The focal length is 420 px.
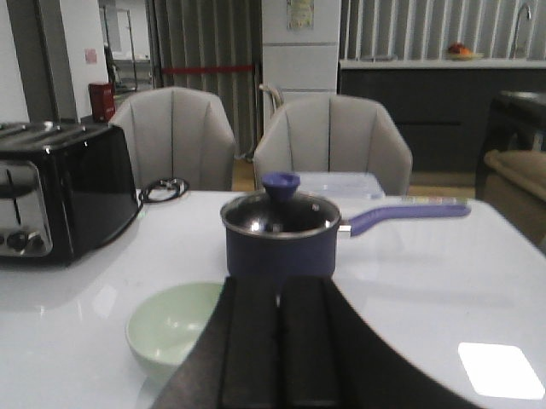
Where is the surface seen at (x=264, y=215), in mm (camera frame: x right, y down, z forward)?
(-7, 28, 578)

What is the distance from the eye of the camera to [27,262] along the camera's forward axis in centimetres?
62.2

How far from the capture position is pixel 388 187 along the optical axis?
1.295 m

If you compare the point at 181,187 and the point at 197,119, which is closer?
the point at 181,187

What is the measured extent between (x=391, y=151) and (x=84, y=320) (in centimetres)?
101.6

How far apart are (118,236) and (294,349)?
70.3 centimetres

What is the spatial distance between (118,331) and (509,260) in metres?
0.573

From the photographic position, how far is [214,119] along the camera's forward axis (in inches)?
60.44

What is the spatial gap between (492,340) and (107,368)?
42.0 centimetres

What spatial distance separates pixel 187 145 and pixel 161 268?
3.338 feet

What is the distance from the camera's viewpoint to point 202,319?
502 mm

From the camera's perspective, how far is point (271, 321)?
0.095 meters

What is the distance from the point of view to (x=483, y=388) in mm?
409

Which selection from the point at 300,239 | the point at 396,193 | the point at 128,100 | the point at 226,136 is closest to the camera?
the point at 300,239

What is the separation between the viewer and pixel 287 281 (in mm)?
113

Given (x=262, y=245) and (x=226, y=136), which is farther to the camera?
(x=226, y=136)

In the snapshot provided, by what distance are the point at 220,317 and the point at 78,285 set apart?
566 mm

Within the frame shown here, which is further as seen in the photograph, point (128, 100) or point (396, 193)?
point (128, 100)

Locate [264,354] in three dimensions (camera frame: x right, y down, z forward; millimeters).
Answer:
(-1, 32, 84)

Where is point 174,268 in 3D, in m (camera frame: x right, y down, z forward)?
(-0.145, 0.112, 0.636)

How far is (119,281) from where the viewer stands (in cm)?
60.4

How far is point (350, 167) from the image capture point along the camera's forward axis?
1.369m

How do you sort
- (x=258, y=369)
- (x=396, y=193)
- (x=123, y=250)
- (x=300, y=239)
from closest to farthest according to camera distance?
(x=258, y=369) → (x=300, y=239) → (x=123, y=250) → (x=396, y=193)
